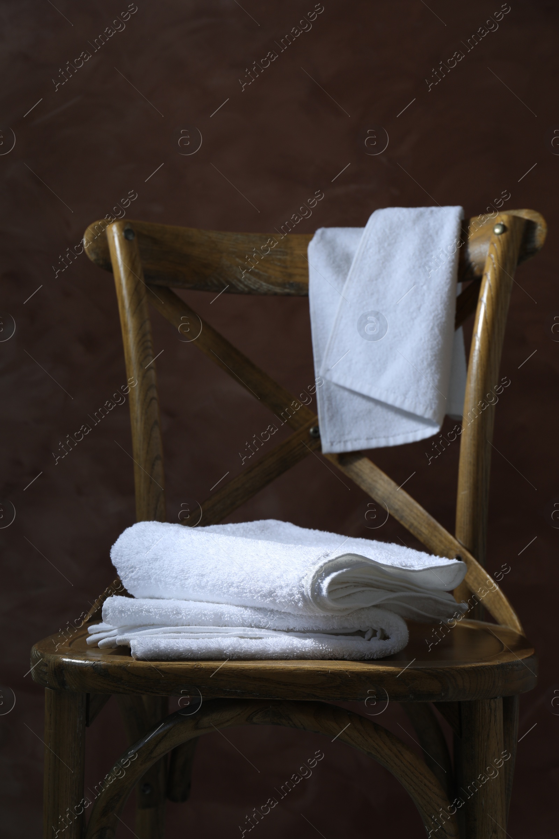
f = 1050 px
**what is distance between point (x=97, y=55) and the chair backrest at (x=288, y=273)**
The distance is about 0.5m.

**What's the range from the camera to point (x=128, y=19)?**
Looks like 1.4m.

**What distance separates the chair backrest from the camera?**
It's roughly 1.1m from the lens.

**Tell me if the white terry towel at (x=270, y=593) is nearer to the camera than 1m. Reply YES or NO.**
YES.

**Say whether point (x=245, y=576) is located less than 0.4m from the camera that shot this. Reply YES or NO.**
NO.

**Could you estimate how far point (x=69, y=463) is from the camera?**
Somewhere near 1.4m.

